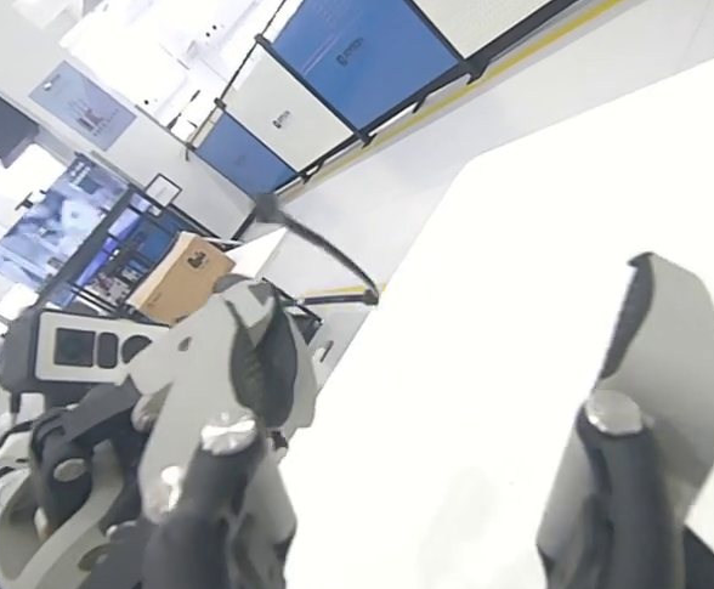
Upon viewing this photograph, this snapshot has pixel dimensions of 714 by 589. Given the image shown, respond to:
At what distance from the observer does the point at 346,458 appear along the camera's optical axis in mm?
511

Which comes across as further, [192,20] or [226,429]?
[192,20]

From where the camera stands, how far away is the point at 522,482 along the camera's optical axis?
0.324 meters

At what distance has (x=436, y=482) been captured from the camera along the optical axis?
39.2cm

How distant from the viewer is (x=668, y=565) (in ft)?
0.204

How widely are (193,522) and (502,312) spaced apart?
1.283 ft

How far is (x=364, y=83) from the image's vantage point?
3542mm

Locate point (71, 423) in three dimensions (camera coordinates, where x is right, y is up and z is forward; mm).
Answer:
(-81, -38, 180)

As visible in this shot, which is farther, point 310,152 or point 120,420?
point 310,152

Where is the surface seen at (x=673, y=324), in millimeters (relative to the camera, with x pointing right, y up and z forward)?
(57, -6, 88)

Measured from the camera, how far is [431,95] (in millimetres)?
3508

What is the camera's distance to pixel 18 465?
238mm

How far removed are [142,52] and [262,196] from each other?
5.901 ft

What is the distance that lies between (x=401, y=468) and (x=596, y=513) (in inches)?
14.87

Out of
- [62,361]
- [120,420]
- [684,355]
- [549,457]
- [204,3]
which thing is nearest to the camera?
[684,355]

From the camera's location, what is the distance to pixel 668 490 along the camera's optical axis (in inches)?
2.75

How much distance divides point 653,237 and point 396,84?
330.3 cm

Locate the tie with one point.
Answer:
(332, 243)
